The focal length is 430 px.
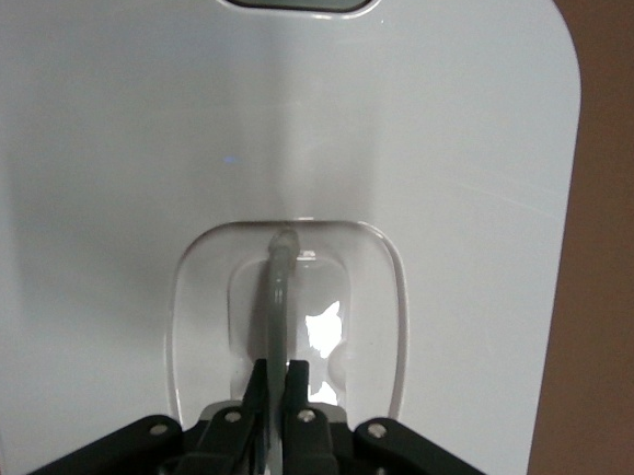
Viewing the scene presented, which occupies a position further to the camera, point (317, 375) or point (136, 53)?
point (317, 375)

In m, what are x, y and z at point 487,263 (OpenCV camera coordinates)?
(0.082, 0.012, 0.204)

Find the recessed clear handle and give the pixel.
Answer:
(279, 296)

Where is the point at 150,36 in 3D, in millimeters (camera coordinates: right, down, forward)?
(-65, -79, 165)

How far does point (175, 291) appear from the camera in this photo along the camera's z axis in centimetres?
19.0

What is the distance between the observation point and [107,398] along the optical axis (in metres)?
0.193

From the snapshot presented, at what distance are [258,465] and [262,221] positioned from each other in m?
0.098

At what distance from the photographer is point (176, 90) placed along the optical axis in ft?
0.556

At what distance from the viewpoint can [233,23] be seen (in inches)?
6.54

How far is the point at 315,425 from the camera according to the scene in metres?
0.115

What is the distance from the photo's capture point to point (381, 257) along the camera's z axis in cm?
20.0

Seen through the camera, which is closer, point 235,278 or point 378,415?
point 235,278

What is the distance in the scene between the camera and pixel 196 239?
0.613 feet

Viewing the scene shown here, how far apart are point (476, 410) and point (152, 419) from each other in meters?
0.172

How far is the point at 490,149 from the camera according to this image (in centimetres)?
19.3

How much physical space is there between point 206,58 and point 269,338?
0.372ft

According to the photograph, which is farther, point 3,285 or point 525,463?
point 525,463

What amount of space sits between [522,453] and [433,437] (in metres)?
0.056
